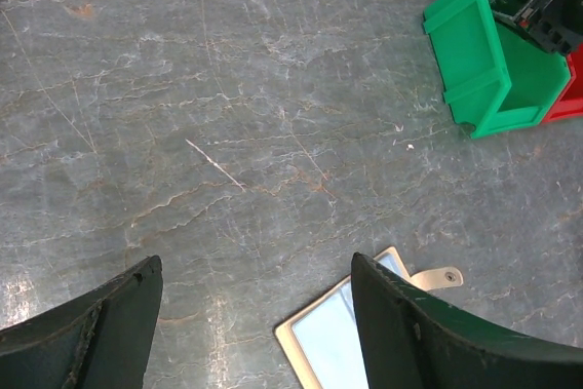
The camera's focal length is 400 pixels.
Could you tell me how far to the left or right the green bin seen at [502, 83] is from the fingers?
right 25.5 cm
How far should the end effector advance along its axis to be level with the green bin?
28.9 cm
